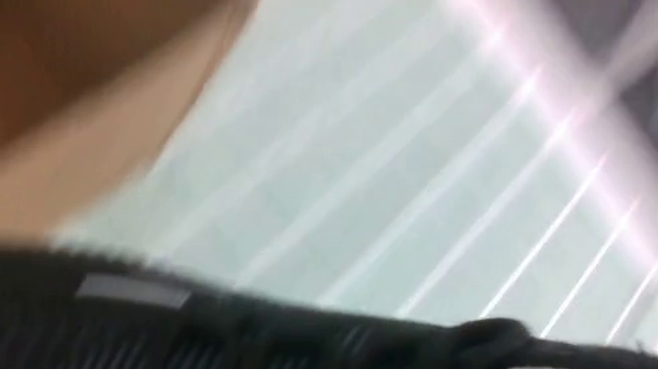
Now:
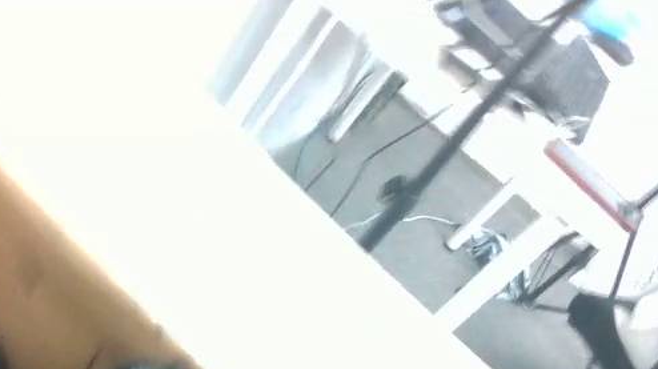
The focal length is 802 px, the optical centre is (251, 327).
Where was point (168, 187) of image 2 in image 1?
out of view
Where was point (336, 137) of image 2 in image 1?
out of view
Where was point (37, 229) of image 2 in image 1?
out of view
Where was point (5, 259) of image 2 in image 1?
out of view
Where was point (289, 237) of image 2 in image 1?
out of view
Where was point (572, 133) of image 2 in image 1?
out of view
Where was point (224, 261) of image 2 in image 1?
out of view
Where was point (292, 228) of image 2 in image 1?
out of view
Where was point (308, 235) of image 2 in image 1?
out of view
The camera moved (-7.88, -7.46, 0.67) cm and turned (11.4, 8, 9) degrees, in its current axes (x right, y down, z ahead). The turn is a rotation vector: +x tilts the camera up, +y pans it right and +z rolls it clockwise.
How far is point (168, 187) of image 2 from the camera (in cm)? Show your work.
In image 1: out of view, so can't triangulate
Estimated depth ≈ 54.8 cm
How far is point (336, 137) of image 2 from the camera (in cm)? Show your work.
In image 1: out of view, so can't triangulate
Estimated depth ≈ 260.0 cm
